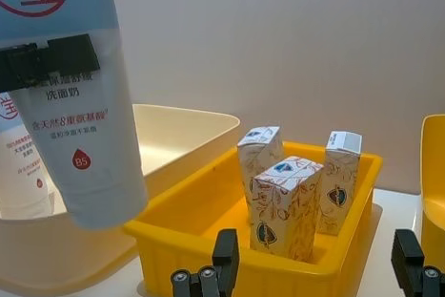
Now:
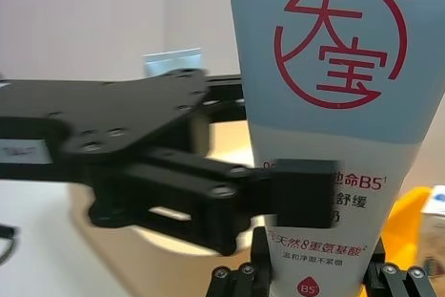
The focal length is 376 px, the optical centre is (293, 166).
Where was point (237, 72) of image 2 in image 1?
hidden
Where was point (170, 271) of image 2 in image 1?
[26, 240]
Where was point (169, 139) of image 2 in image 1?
out of view
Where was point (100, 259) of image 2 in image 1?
out of view
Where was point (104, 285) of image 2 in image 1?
out of view
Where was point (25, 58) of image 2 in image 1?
out of view
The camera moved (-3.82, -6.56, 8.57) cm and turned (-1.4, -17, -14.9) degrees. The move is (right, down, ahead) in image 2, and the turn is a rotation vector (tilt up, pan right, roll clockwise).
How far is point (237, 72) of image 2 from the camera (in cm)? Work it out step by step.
Same point in image 1: hidden, so can't triangulate
Depth by eye: about 67.4 cm
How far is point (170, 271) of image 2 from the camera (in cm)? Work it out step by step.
Same point in image 1: (26, 240)
Lens distortion: small
Without the rotation = (26, 240) rotated by (1.4, 17, 14.9) degrees = (161, 173)
Shift in y = 173 - 271 = -98 px
Pixels from centre = 173 - 166 = 7 px
Depth = (focal length * move down - pixels from centre * move ahead) / shift = (376 * (-6.56) - 7 * 8.57) / (-98) = (-2466.56 - 59.99) / (-98) = -2526.55 / (-98) = 25.8 cm
